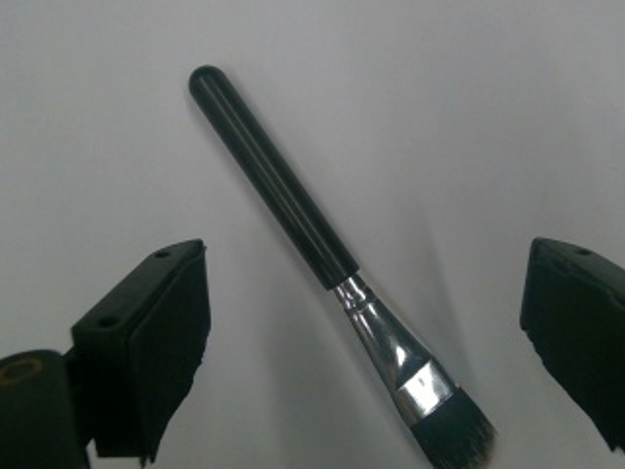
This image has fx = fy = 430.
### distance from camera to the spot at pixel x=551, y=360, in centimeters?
8.5 centimeters

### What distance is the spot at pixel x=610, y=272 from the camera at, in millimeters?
74 millimeters

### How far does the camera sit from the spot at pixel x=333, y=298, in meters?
0.134 meters

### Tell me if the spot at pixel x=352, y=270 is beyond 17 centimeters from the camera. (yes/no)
no

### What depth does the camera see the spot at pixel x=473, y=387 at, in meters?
0.132 meters

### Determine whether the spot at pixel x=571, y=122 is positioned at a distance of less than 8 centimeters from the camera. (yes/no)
no

